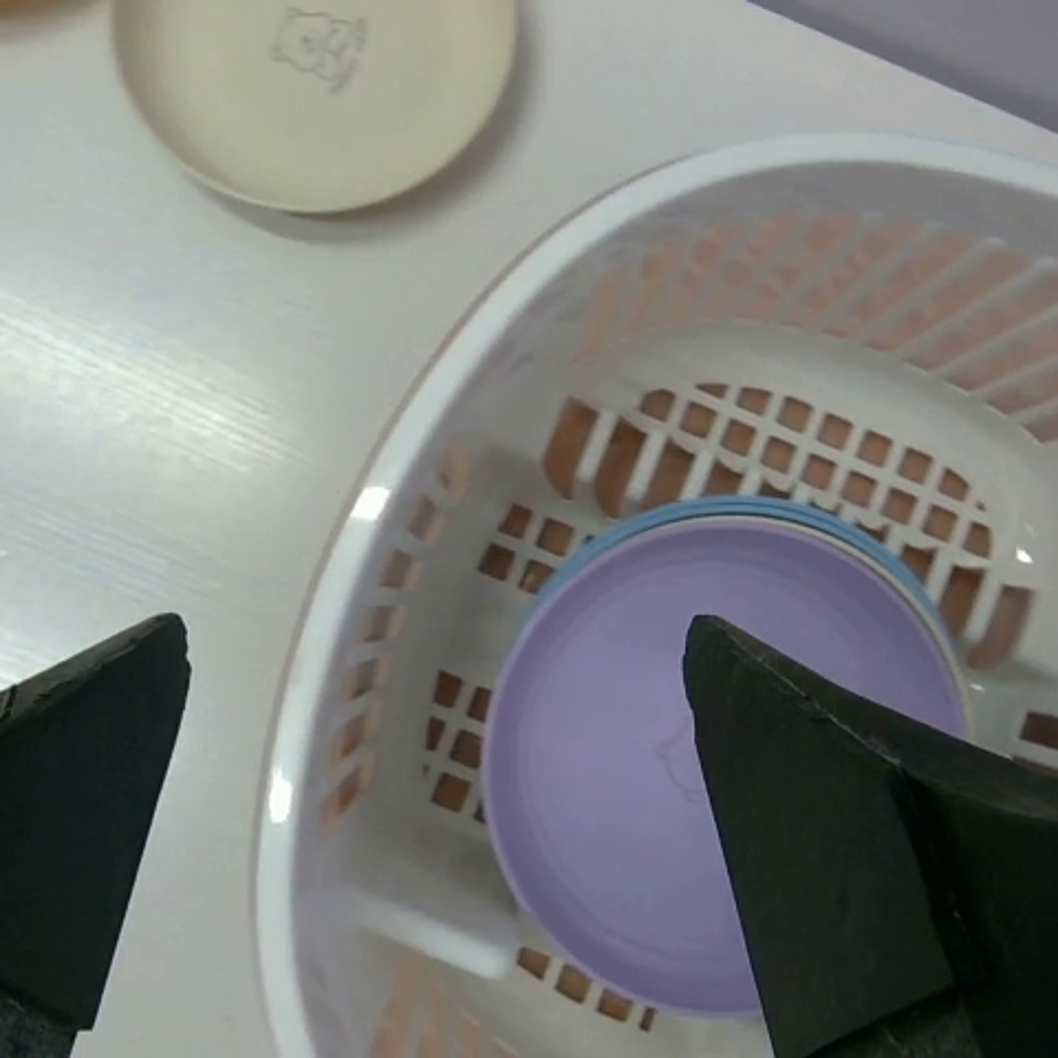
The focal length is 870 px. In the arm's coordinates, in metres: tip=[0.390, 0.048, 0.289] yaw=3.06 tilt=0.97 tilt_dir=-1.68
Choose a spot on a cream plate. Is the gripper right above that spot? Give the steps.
Cream plate: at (325, 104)
Where the gripper would land: (441, 615)
Error right in the picture: about -0.059 m
Error up in the picture: about 0.256 m
Picture right, in the arm's axes = (cos(yaw), sin(yaw)) = (cos(3.06), sin(3.06)) = (-0.997, 0.082)
Picture up, in the arm's axes = (-sin(yaw), cos(yaw)) = (-0.082, -0.997)
Move = error right * picture right + error up * picture up = -0.059 * (-0.997, 0.082) + 0.256 * (-0.082, -0.997) = (0.038, -0.260) m
Goal = tip + move = (0.390, 0.048) + (0.038, -0.260) = (0.428, -0.212) m
Length of the move = sqrt(0.038^2 + (-0.260)^2) = 0.263 m
Lined up (within 0.02 m)? 0.263 >= 0.02, so no
